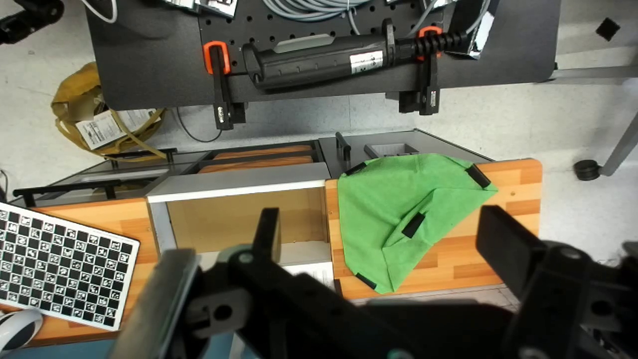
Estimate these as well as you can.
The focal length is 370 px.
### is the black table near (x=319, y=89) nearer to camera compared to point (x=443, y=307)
No

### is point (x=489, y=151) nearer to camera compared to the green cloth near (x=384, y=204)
No

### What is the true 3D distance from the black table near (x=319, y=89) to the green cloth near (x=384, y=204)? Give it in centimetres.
The distance is about 24.3 cm.

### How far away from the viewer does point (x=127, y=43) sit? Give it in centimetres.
It's roughly 62.5 cm from the lens.

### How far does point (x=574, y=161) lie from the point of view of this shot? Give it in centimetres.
130.0 cm.

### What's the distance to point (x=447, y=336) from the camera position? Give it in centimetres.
Roughly 8.4 cm.

